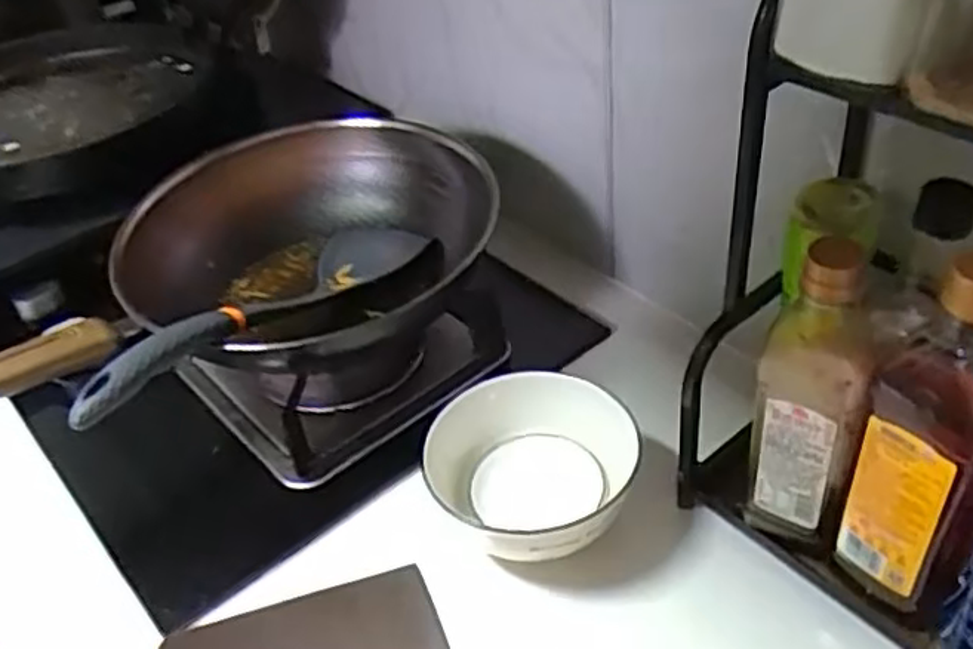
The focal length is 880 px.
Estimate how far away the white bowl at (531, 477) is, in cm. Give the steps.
Edge pixels: (421, 466), (639, 466)
True size ~ 15.9 cm
Apparent size = 639 - 421 = 218 px
Depth = focal length * true size / apparent size = 880 * 15.9 / 218 = 64.2 cm
